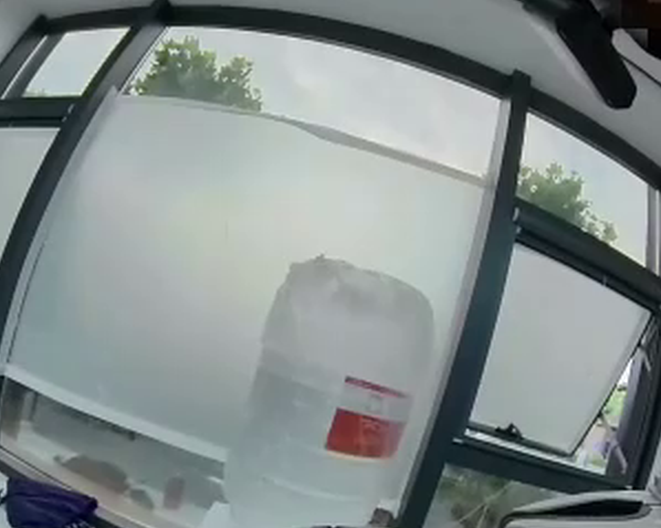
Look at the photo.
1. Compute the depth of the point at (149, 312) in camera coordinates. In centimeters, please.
106cm.
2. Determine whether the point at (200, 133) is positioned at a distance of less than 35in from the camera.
No.
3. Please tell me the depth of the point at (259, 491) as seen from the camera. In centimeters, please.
35cm.
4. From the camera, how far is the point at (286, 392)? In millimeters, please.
397mm.
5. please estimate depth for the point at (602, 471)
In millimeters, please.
967mm.
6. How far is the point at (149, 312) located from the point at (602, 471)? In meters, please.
1.90m.
